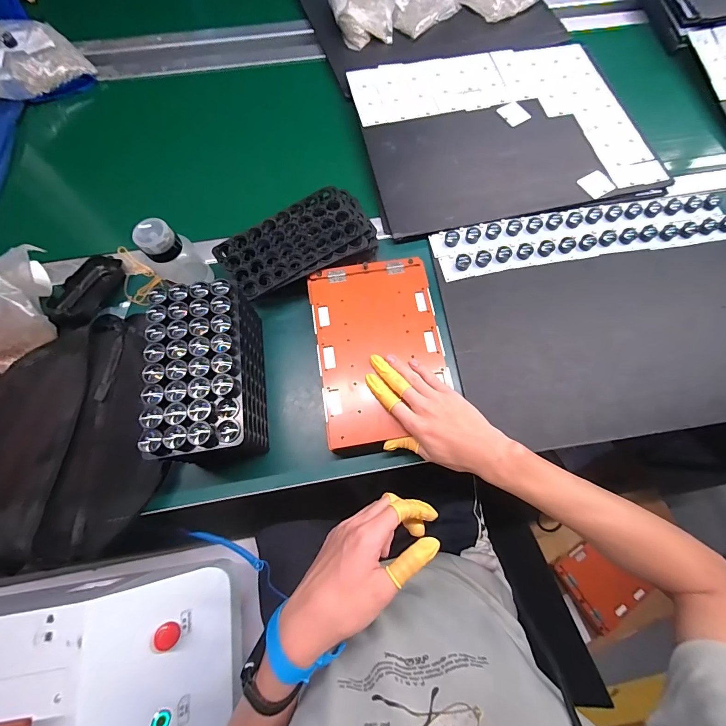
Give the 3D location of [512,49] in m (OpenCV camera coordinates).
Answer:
(0.291, -0.607, 0.658)

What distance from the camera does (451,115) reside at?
24.25 inches

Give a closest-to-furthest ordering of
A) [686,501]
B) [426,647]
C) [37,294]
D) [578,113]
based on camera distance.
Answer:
[426,647] → [37,294] → [578,113] → [686,501]

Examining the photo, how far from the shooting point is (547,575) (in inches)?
33.65

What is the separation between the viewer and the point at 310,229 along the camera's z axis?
505 millimetres

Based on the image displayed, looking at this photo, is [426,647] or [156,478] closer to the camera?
[426,647]

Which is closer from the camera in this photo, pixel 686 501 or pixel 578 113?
pixel 578 113

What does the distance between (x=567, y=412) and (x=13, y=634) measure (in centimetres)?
72.0

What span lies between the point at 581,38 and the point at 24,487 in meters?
1.180

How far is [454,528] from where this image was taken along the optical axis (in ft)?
1.896

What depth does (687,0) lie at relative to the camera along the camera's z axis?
0.636 m

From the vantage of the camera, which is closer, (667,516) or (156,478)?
(156,478)

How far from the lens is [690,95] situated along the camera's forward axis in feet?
2.079

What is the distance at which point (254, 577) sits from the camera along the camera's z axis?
1.949ft

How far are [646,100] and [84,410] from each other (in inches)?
42.77

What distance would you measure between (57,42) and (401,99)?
644 mm

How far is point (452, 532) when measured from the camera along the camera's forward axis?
1.880 ft

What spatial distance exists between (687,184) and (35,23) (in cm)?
121.0

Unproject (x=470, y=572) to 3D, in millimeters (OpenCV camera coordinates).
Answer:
(160, 308, 519)

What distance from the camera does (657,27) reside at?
656mm

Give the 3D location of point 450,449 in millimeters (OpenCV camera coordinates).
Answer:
(100, 97, 395)

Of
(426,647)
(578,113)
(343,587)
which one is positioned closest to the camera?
(343,587)

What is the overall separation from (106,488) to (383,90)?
0.758 meters
